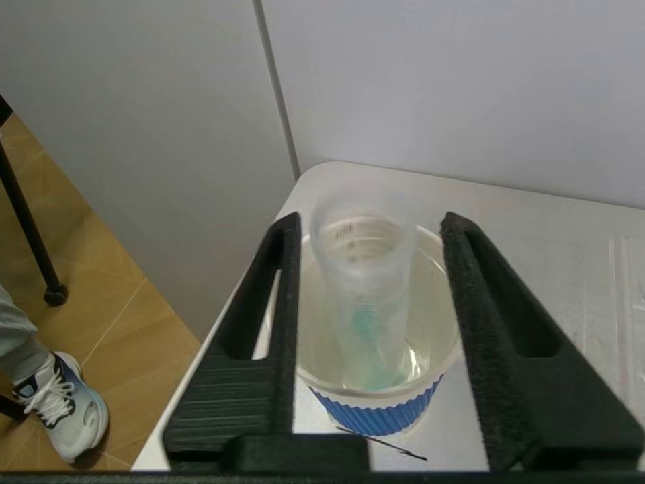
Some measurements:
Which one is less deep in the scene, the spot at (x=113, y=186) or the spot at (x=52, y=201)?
The spot at (x=113, y=186).
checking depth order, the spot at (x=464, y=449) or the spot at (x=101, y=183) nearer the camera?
The spot at (x=464, y=449).
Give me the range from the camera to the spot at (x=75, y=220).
151.7 cm.
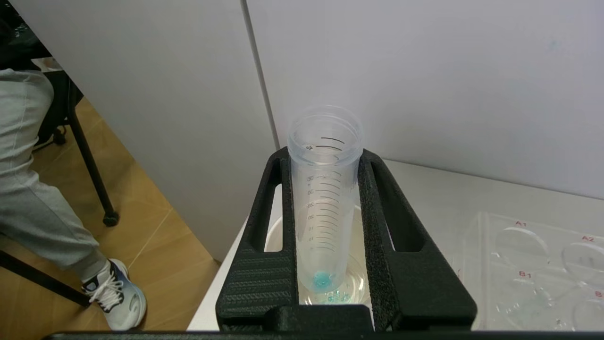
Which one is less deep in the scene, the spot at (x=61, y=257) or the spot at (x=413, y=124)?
The spot at (x=413, y=124).
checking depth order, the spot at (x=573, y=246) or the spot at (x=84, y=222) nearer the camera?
The spot at (x=573, y=246).
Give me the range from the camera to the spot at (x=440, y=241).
27.4 cm.
